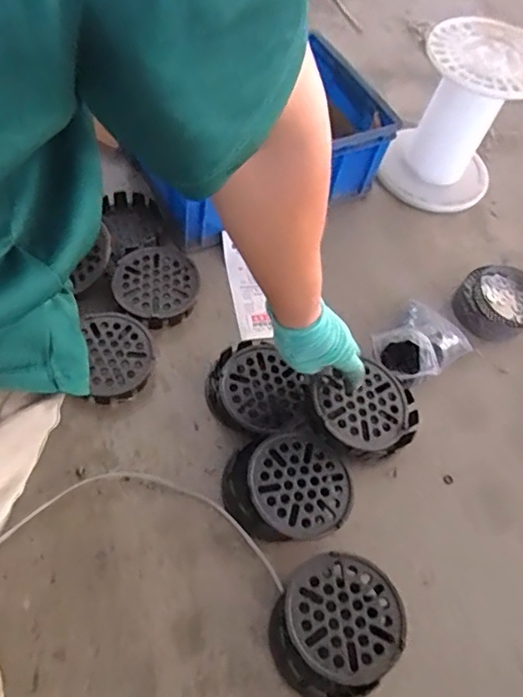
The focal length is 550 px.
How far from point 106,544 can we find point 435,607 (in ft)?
1.34

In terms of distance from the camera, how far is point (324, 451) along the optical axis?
28.26 inches

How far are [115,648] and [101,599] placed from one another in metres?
0.06

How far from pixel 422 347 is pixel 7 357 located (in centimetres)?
60.8

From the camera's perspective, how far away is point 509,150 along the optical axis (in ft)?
3.80

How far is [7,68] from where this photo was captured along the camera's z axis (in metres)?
0.18

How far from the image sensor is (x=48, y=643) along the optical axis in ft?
1.91

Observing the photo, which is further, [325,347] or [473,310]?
[473,310]

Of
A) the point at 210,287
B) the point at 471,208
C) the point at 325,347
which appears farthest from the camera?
the point at 471,208

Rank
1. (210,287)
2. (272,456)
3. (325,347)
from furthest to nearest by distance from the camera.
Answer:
(210,287), (272,456), (325,347)

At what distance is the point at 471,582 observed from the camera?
2.313 ft

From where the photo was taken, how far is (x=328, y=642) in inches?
23.62

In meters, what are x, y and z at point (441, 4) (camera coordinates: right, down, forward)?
(0.416, -0.812, 1.402)

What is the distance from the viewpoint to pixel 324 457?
2.337ft

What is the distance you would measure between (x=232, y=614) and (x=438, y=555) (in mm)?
271

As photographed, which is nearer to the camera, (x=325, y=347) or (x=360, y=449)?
(x=325, y=347)

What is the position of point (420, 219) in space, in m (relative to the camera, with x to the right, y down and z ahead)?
(0.276, -0.227, 1.034)

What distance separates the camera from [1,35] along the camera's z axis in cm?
17.3

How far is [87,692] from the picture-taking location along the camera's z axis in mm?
567

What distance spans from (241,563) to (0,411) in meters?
0.44

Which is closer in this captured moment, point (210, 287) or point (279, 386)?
point (279, 386)

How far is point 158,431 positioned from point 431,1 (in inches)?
49.98

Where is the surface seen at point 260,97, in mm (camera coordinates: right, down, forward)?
(-2, -129, 292)
